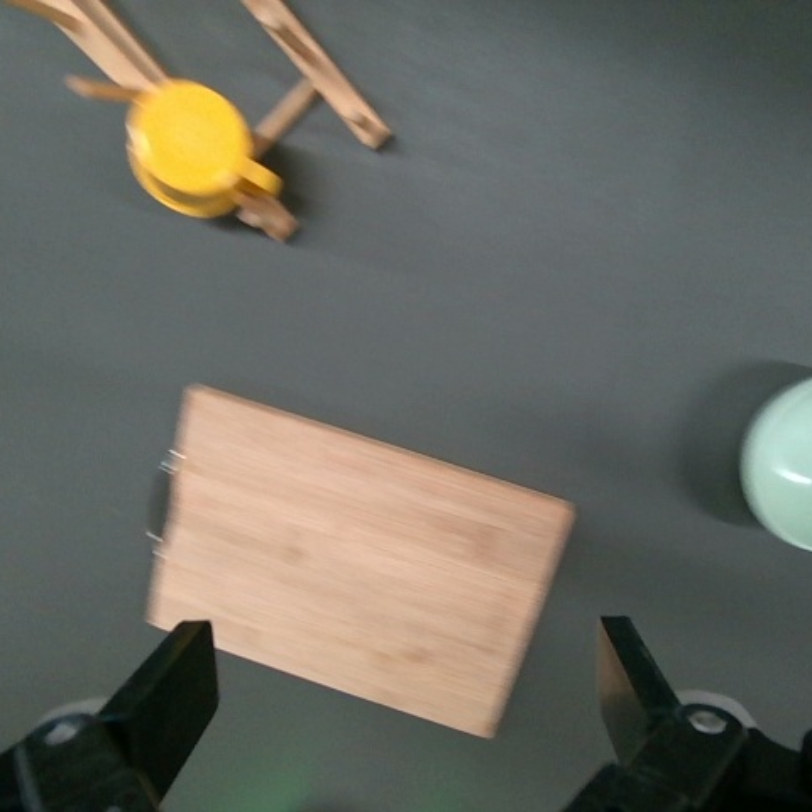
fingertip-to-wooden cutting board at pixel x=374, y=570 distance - 41 centimetres
